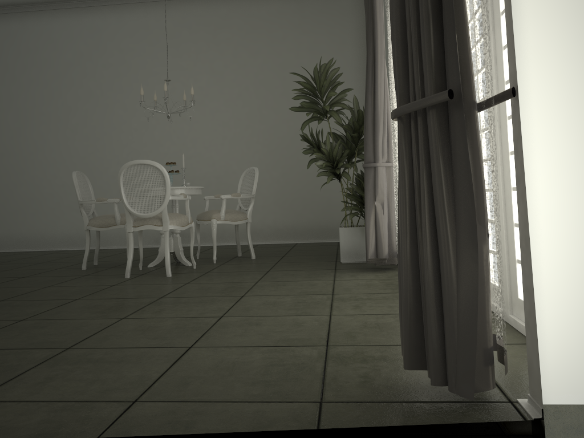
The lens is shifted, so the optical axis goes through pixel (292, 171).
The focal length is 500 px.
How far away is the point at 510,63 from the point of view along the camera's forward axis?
1.57 m

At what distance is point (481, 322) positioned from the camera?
156 cm

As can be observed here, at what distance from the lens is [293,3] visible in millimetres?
7817

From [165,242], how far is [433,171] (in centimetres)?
345

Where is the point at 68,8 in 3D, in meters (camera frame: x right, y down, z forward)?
(-3.64, -2.65, 8.18)

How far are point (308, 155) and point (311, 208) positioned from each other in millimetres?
806

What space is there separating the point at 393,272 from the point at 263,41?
15.6 ft

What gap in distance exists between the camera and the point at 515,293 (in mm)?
2390

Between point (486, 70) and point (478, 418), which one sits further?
point (486, 70)

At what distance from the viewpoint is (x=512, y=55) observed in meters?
1.54

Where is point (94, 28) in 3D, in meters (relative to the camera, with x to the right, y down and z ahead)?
(-3.19, -2.31, 8.13)

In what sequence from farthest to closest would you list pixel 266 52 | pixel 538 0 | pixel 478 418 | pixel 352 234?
pixel 266 52, pixel 352 234, pixel 538 0, pixel 478 418

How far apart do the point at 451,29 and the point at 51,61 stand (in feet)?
26.4

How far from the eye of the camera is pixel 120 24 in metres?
8.08

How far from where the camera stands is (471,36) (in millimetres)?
1781

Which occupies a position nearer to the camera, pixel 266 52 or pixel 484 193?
pixel 484 193

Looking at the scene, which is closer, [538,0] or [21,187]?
[538,0]

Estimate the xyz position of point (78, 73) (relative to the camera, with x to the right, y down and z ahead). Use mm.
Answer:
(-3431, -1571, 8110)

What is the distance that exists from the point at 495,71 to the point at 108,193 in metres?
6.75

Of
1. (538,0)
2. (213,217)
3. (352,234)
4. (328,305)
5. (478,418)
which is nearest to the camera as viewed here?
(478,418)

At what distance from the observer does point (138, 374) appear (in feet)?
6.36

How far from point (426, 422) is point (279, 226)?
6.25 metres

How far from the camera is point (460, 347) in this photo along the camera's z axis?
1529mm
